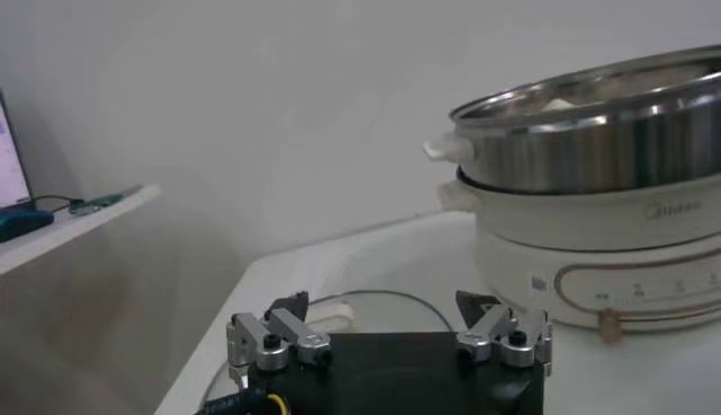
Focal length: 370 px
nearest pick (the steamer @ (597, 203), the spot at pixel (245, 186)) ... the steamer @ (597, 203)
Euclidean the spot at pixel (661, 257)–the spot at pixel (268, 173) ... 0.624 m
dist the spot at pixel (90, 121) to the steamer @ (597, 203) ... 0.840 m
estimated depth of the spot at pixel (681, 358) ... 0.305 m
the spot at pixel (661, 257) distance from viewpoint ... 0.302 m
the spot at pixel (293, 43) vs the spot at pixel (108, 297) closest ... the spot at pixel (293, 43)
